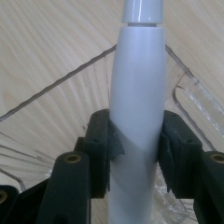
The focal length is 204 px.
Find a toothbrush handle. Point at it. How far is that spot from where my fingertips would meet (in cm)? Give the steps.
Where the fingertips would meet: pixel (130, 123), depth ≈ 11.2 cm
Toothbrush handle: pixel (137, 93), depth ≈ 8.2 cm
Forward = object depth − fingertip depth = 8.2 − 11.2 = -3.0 cm
Right of the fingertips ≈ 0.1 cm
Down from the fingertips ≈ -1.4 cm
Straight-line distance = √(forward² + right² + down²) = √((-3.0)² + 0.1² + (-1.4)²) = 3.3 cm
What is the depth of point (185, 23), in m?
0.241
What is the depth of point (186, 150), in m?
0.073
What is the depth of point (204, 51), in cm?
22.8
